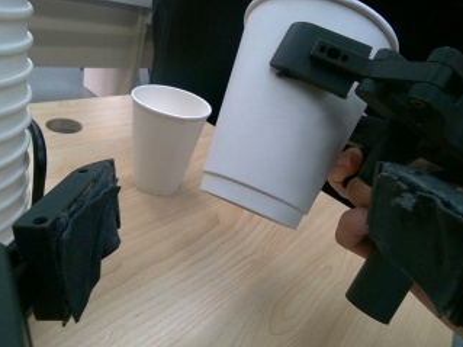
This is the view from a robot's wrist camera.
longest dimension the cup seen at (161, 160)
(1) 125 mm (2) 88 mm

1

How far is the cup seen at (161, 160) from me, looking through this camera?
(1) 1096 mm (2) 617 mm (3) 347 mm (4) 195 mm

3

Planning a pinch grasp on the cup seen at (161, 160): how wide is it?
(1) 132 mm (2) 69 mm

2

